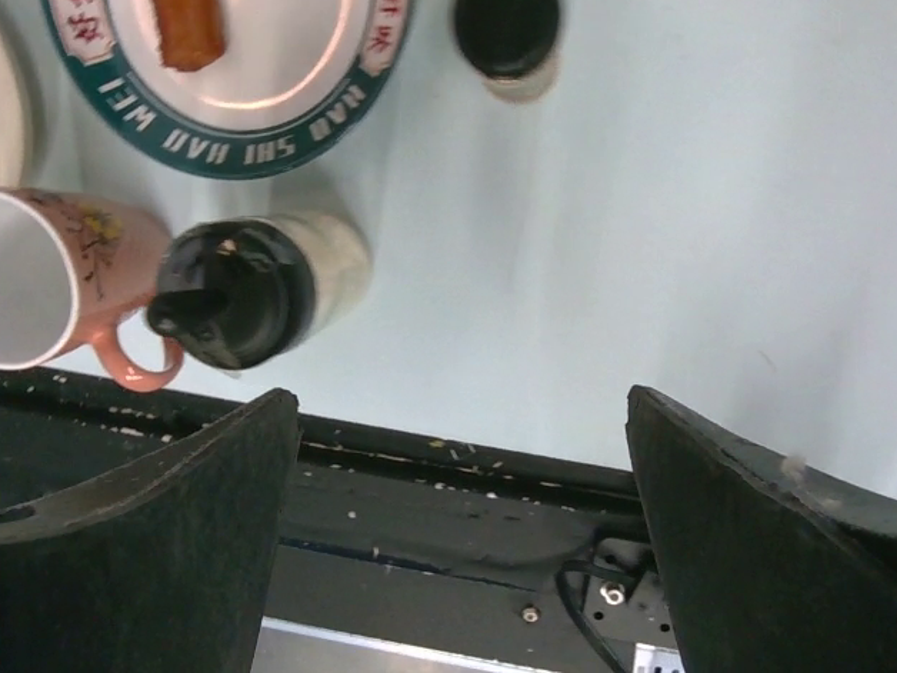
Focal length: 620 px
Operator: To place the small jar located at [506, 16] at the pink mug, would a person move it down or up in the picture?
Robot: down
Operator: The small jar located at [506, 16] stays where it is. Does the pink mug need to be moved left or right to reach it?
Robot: right
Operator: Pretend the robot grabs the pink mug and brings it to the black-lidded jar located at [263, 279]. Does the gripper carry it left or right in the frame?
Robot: right
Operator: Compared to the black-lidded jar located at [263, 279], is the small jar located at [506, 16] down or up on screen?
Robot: up
